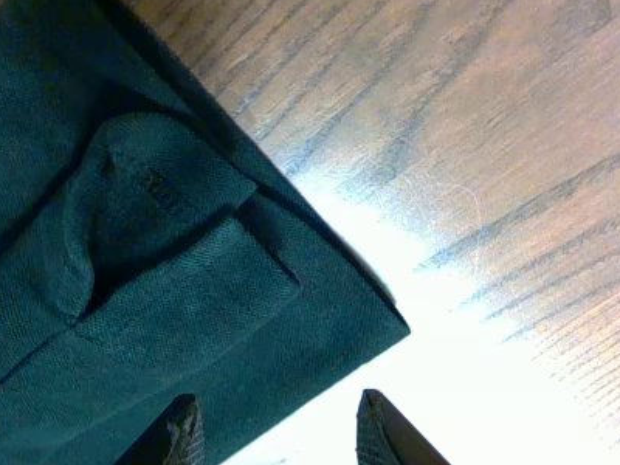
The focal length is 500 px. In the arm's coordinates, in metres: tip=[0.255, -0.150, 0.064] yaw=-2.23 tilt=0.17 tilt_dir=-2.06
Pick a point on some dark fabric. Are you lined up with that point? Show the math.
Dark fabric: at (65, 264)
Going straight down, the gripper lands at: (238, 264)
Error right in the picture ≈ -0.053 m
Error up in the picture ≈ 0.003 m
Picture right, in the arm's axes = (cos(yaw), sin(yaw)) = (cos(-2.23), sin(-2.23)) = (-0.612, -0.790)
Picture up, in the arm's axes = (-sin(yaw), cos(yaw)) = (0.790, -0.612)
Move = error right * picture right + error up * picture up = -0.053 * (-0.612, -0.790) + 0.003 * (0.790, -0.612) = (0.035, 0.040) m
Target = tip + move = (0.255, -0.150) + (0.035, 0.040) = (0.290, -0.110) m
Length of the move = sqrt(0.035^2 + 0.040^2) = 0.053 m
Lined up (within 0.02 m)? 0.053 >= 0.02, so no
